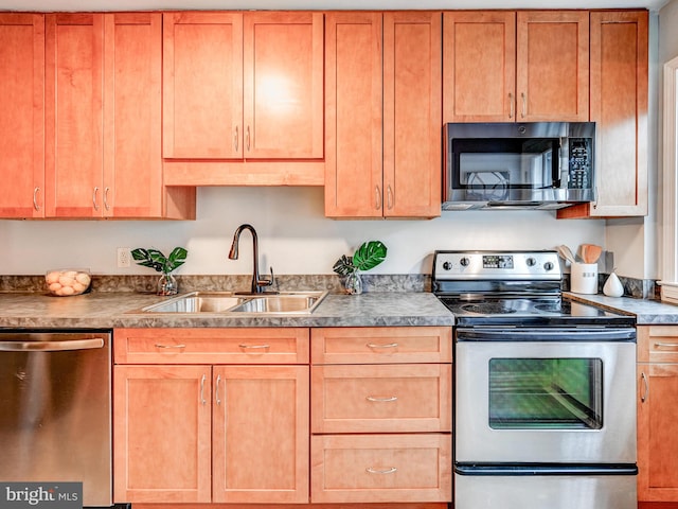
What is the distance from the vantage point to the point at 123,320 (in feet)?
5.84

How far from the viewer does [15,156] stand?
214cm

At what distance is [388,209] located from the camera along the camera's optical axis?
2129mm

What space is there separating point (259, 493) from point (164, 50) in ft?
6.65

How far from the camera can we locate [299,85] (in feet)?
6.94

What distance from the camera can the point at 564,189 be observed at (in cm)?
204

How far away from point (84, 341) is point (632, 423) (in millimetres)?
2209

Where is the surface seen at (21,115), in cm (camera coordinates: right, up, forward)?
(-152, 67, 214)

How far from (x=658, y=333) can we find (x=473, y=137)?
44.0 inches

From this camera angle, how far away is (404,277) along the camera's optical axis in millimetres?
2480

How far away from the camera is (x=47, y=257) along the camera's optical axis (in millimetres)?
2494

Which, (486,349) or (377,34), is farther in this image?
(377,34)

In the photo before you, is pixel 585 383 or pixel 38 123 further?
pixel 38 123

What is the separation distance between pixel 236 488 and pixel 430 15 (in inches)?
89.1

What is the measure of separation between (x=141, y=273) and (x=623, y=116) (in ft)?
8.49

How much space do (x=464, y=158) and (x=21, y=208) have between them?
6.99 feet

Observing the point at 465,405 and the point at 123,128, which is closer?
the point at 465,405

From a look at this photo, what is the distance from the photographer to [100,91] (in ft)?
6.97

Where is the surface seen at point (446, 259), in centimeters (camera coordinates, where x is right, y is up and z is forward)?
(58, -3, 242)

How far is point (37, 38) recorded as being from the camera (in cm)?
213

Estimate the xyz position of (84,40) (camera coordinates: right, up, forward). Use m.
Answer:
(-1.22, 1.02, 2.13)
